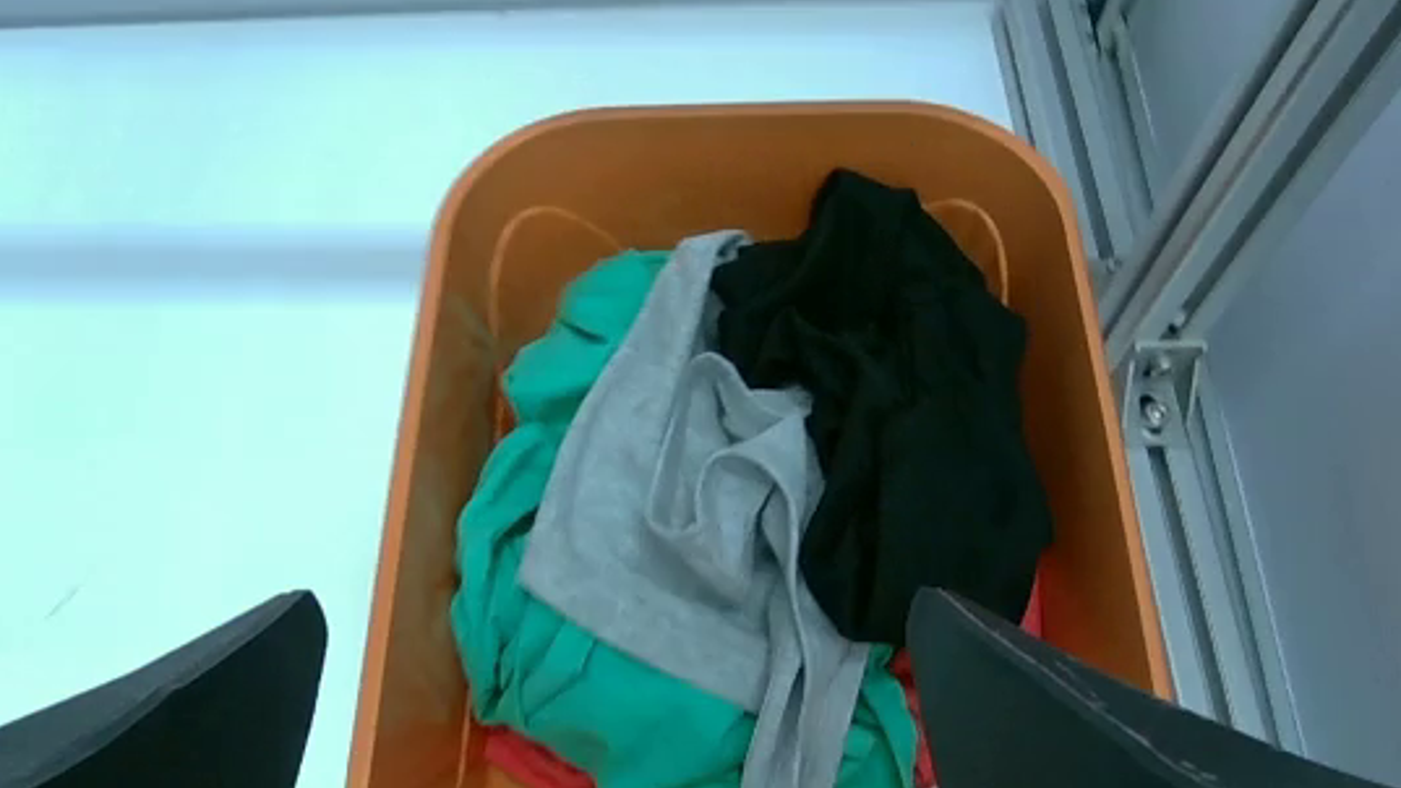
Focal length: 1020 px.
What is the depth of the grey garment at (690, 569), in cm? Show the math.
True size ≈ 9.8 cm
Edges: (547, 604), (796, 544)
Apparent size = √((796 − 547)² + (604 − 544)²) = 256 px
Depth = focal length × true size / apparent size = 1020 × 9.8 / 256 = 39.0 cm
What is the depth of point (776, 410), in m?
0.42
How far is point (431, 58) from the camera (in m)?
0.74
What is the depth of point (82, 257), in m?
0.68
